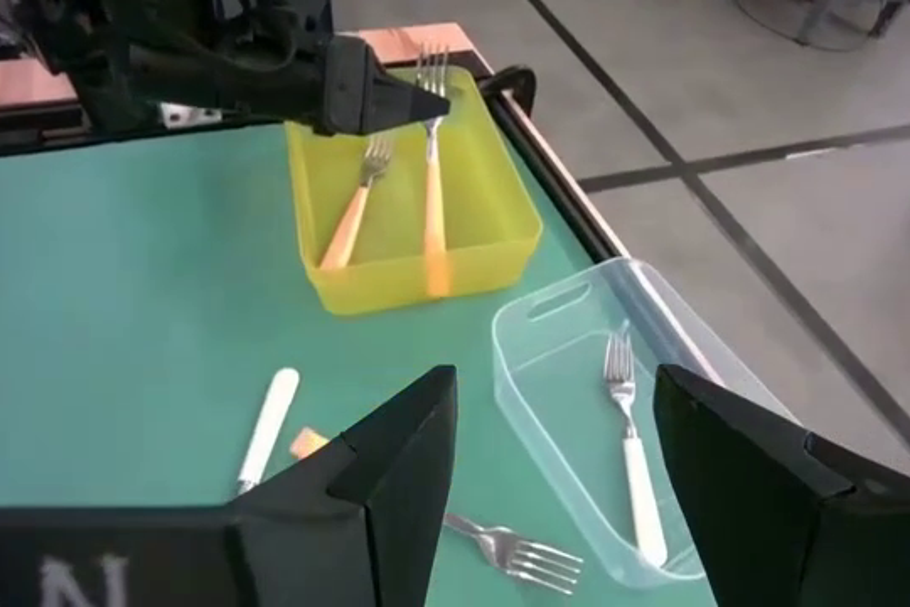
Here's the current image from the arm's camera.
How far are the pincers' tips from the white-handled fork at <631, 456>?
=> approximately 11.9 in
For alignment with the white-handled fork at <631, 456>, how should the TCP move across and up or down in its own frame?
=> right by 2.7 in and down by 7.3 in
